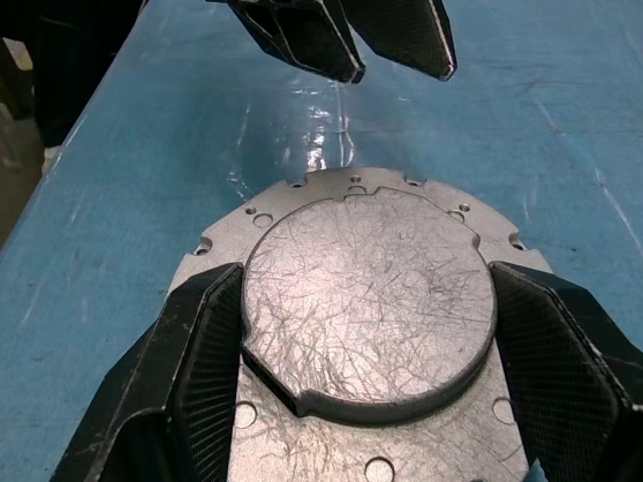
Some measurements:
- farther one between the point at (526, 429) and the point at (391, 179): The point at (391, 179).
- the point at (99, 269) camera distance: 16.6 centimeters.
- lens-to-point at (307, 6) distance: 10.5 centimeters.
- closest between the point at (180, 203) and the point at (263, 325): The point at (263, 325).
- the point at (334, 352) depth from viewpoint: 8.6 centimeters.
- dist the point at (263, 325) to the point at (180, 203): 11.3 centimeters.
